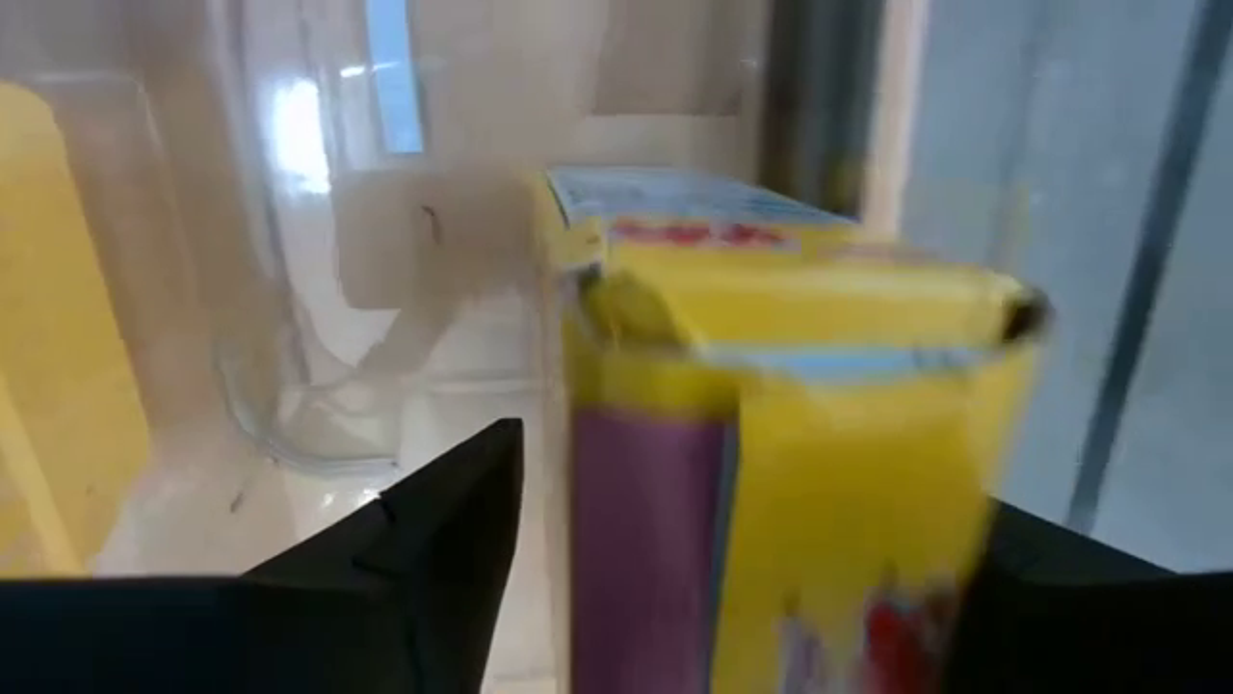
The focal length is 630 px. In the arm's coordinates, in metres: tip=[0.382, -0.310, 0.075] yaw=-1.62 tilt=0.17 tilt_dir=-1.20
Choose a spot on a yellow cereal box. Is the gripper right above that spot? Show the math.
Yellow cereal box: pixel (810, 444)
Spot straight below the gripper: (606, 335)
Offset right in the image ≈ -0.004 m
Offset up in the image ≈ 0.028 m, ignoring height (the point only appears below the landing spot because of the viewpoint)
Image right, in the arm's axes = (cos(yaw), sin(yaw)) = (cos(-1.62), sin(-1.62)) = (-0.049, -0.999)
Image up, in the arm's axes = (-sin(yaw), cos(yaw)) = (0.999, -0.049)
Move = offset right × image right + offset up × image up = -0.004 × (-0.049, -0.999) + 0.028 × (0.999, -0.049) = (0.028, 0.003) m
New position = tip + move = (0.382, -0.310) + (0.028, 0.003) = (0.410, -0.307) m
Length of the move = √(0.028² + 0.003²) = 0.028 m
Lined up (within 0.02 m)? 0.028 ≥ 0.02, so no
